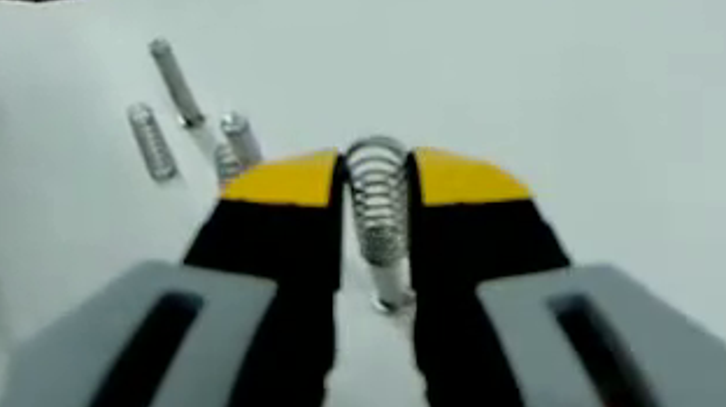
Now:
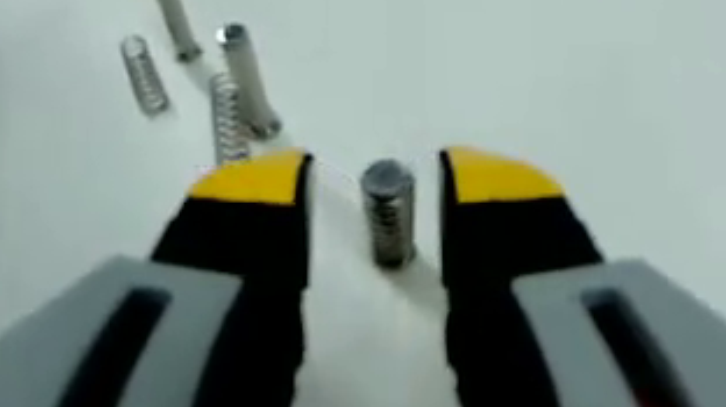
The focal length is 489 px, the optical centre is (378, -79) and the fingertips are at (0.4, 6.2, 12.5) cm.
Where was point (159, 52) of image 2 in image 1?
[165, 119]
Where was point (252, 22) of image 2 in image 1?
[250, 96]
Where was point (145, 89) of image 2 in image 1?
[153, 155]
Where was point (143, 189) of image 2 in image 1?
[155, 249]
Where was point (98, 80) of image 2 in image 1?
[108, 140]
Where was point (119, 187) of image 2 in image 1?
[133, 246]
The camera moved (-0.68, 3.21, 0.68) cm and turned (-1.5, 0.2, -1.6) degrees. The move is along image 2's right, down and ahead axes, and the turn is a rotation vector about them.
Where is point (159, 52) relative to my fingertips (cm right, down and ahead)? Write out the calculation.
Match in image 1: (165, 119)
Lens distortion: too large to triangulate
Depth: about 25.0 cm
Right of the camera: about -12.4 cm
Down from the camera: about 7.4 cm
Offset = (right, down, depth) - fingertips = (-12.4, 7.4, 25.0) - (0.4, 6.2, 12.5) = (-12.8, 1.2, 12.5) cm
Between the fingers? no
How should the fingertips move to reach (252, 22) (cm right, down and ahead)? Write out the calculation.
Match in image 1: (250, 96)
Lens distortion: too large to triangulate
Depth: about 27.2 cm
Right of the camera: about -7.3 cm
Down from the camera: about 5.8 cm
Offset = (right, down, depth) - fingertips = (-7.3, 5.8, 27.2) - (0.4, 6.2, 12.5) = (-7.7, -0.4, 14.7) cm
Between the fingers? no
